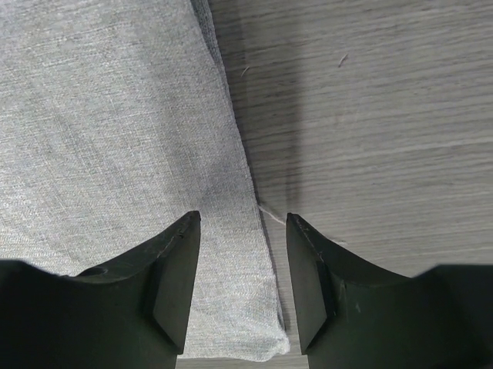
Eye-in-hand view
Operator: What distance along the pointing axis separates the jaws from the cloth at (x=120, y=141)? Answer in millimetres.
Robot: 26 millimetres
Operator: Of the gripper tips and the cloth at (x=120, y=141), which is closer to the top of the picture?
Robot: the cloth at (x=120, y=141)
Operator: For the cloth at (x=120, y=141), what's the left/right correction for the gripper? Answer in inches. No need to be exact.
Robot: left: 2 inches
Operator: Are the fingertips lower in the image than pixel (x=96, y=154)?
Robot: yes
